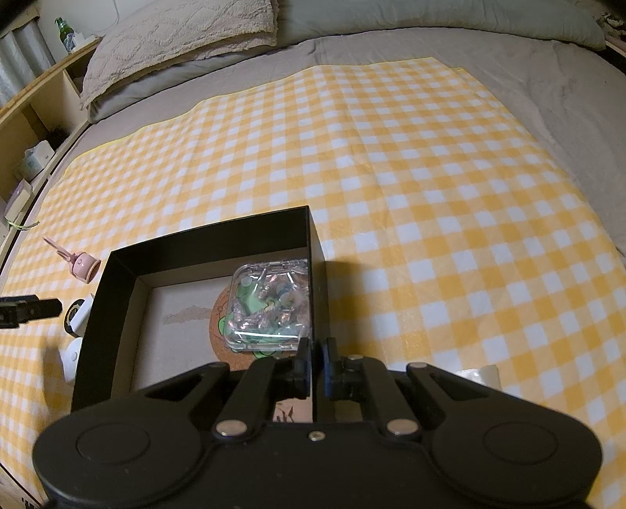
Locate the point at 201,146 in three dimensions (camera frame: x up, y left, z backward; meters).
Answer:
(0.205, 0.192, -0.417)

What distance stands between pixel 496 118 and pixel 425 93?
4.82 inches

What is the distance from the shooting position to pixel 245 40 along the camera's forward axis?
604mm

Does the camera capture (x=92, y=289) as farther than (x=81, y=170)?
No

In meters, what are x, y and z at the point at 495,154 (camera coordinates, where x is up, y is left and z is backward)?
(0.141, -0.211, -0.283)

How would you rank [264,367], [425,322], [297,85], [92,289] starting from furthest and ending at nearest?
[297,85] → [92,289] → [425,322] → [264,367]

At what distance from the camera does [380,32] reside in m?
0.62

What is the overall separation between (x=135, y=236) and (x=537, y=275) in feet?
1.51

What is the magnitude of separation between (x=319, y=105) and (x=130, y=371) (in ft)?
1.42

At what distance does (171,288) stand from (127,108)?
33.36 inches

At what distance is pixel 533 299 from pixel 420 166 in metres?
0.18

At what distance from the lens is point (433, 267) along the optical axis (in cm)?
22.7

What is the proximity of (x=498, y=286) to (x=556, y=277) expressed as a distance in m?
0.06

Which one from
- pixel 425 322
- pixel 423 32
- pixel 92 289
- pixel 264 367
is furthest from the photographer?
pixel 423 32

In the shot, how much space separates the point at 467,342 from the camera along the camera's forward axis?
0.624 ft

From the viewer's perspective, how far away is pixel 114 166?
0.48 metres

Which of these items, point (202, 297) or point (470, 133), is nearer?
point (202, 297)

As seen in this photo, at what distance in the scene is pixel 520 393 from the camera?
15.9 centimetres

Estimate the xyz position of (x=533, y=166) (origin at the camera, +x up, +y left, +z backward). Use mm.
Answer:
(126, -254, -261)

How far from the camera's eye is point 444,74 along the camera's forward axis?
412 mm

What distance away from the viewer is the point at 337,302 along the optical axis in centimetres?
22.9

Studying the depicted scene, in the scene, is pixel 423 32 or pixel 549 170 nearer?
pixel 549 170

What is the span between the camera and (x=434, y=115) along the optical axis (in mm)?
346
